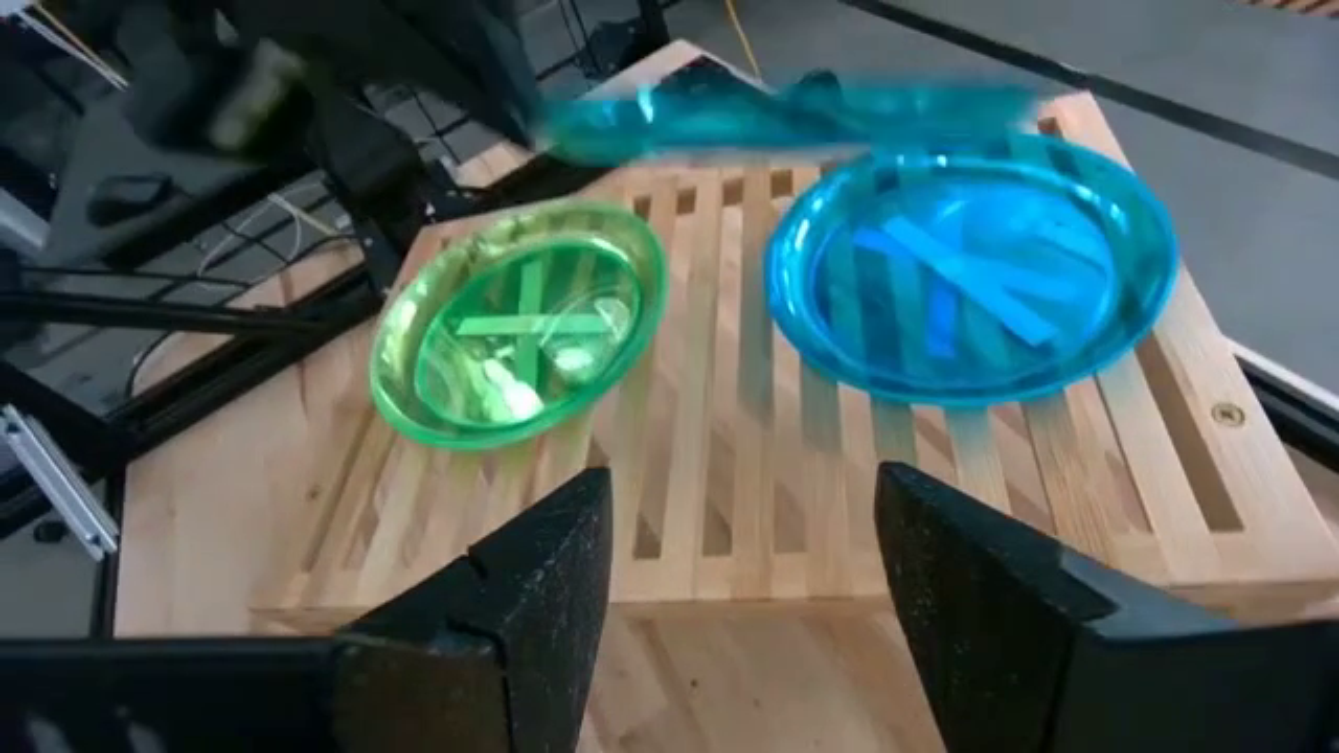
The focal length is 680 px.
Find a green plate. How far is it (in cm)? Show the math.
Pixel: (517, 325)
Edges: (375, 398), (662, 255)
Size in pixels = sqrt((662 - 375)^2 + (398 - 255)^2) = 321 px
Physical size ≈ 15.6 cm
Depth = focal length * physical size / size in pixels = 680 * 15.6 / 321 = 33.0 cm
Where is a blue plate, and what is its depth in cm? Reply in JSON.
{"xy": [973, 262], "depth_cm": 29.4}
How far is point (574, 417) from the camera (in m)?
0.310
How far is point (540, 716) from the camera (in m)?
0.069
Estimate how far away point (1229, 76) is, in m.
1.810
